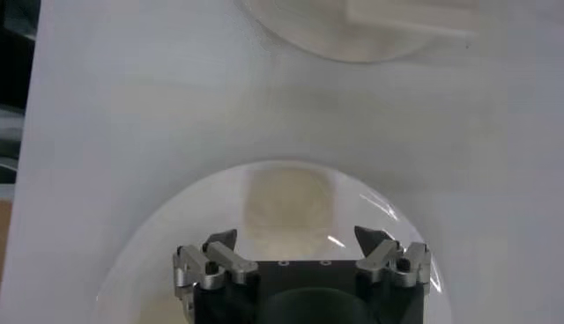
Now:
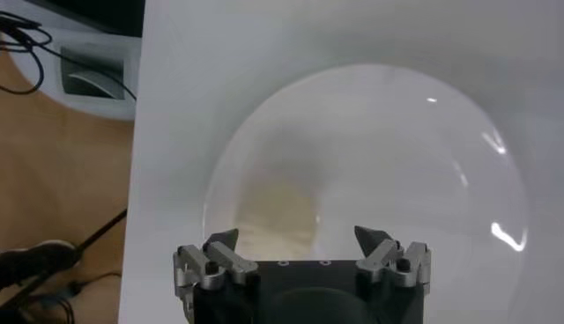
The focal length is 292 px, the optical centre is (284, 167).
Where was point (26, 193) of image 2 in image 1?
out of view
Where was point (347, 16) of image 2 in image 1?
[244, 111]
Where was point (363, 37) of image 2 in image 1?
[262, 130]
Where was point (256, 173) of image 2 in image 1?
[154, 287]
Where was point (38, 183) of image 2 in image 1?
out of view
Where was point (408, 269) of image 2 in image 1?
on the gripper
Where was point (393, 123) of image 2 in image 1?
[300, 215]
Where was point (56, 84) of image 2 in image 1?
out of view
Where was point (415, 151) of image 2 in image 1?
[328, 241]
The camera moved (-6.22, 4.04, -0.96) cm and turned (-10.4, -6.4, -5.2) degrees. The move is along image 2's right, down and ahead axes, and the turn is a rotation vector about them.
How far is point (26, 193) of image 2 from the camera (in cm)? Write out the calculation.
Match in image 1: out of view, so can't triangulate
Estimated depth: about 102.2 cm
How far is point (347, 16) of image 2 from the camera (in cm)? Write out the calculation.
Match in image 1: (244, 111)
Lens distortion: small
Without the rotation = (244, 111) rotated by (10.4, 6.4, 5.2) degrees = (284, 52)
Disparity in x = 284 - 347 = -63 px
Pixels from centre = 284 - 284 = 0 px
Depth = (focal length * move right - pixels from centre * move ahead) / disparity = (292 * (-6.22) - 0 * (-0.96)) / (-63) = (-1816.24 - 0) / (-63) = -1816.24 / (-63) = 28.8 cm
